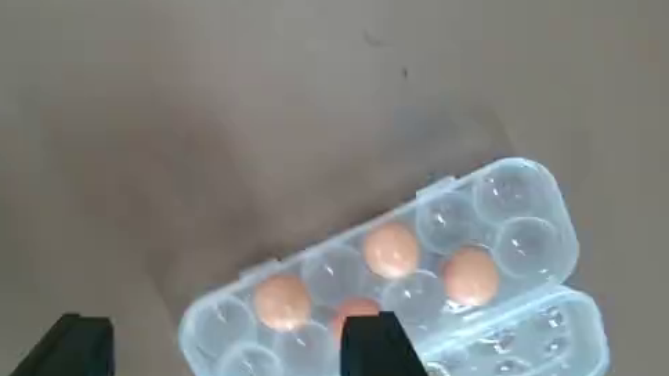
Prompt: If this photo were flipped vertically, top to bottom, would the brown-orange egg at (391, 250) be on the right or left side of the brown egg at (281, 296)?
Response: right

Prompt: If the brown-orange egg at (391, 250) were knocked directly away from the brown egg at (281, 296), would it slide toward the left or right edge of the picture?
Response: right

